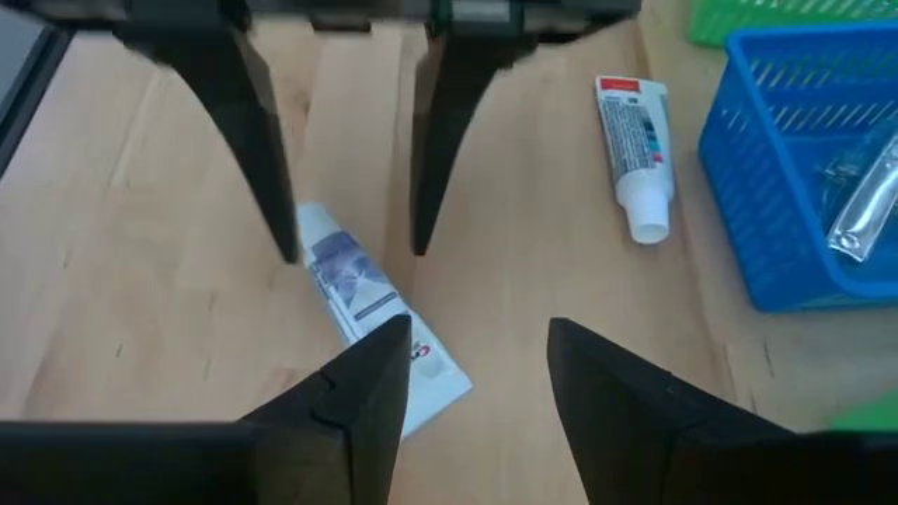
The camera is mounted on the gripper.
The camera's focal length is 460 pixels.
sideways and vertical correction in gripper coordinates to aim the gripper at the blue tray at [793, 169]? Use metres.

Right: 0.107 metres, up: 0.030 metres

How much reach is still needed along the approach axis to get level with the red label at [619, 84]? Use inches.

6.4 inches

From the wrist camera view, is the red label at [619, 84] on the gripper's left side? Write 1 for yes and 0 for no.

0

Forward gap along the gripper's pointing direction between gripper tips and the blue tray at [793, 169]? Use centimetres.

5.7 centimetres

